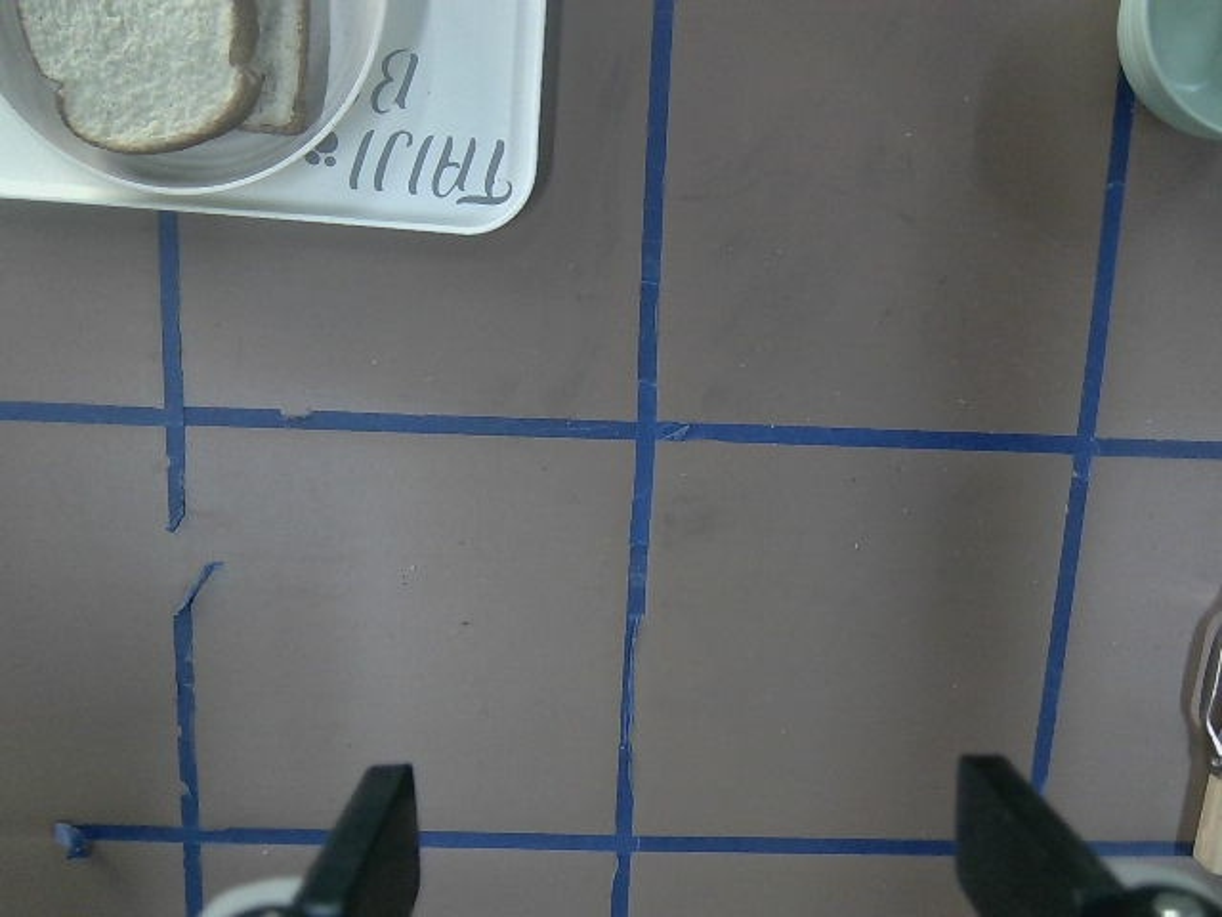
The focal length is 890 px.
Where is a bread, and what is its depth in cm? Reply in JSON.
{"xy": [136, 67], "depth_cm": 39.8}
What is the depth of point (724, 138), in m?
0.444
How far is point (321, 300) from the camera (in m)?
0.452
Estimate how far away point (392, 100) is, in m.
0.436
